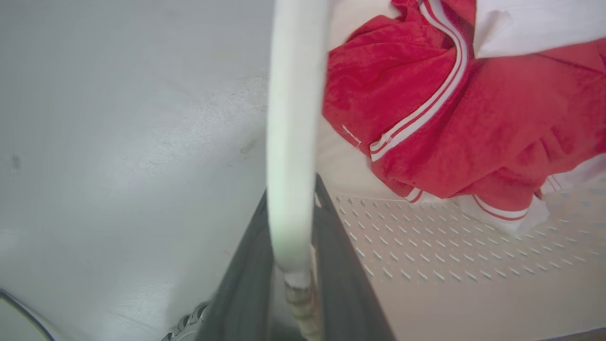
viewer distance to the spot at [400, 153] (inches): 8.5
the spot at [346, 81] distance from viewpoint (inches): 7.8
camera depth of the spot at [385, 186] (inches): 9.3
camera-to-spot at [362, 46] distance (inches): 7.5
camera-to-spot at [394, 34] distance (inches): 7.4
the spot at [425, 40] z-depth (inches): 7.4
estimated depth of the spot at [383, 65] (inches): 7.6
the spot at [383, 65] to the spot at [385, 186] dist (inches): 4.5
